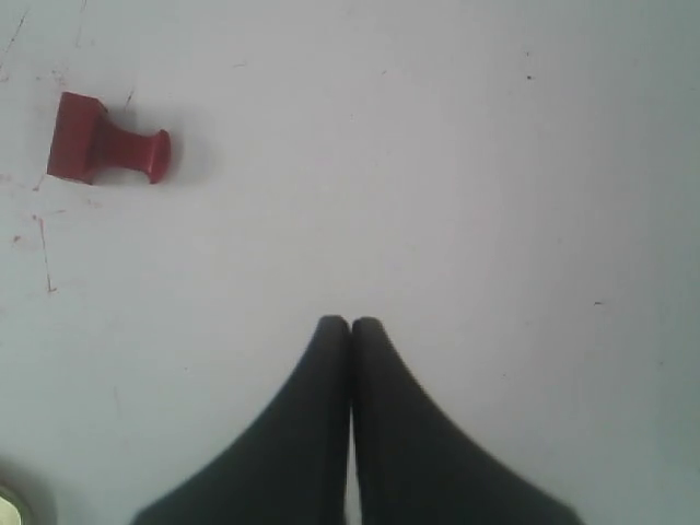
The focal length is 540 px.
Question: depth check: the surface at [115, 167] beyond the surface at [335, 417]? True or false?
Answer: True.

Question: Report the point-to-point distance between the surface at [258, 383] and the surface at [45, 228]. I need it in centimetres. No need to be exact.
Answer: Best guess: 14 cm.

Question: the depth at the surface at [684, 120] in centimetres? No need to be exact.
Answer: 32 cm.

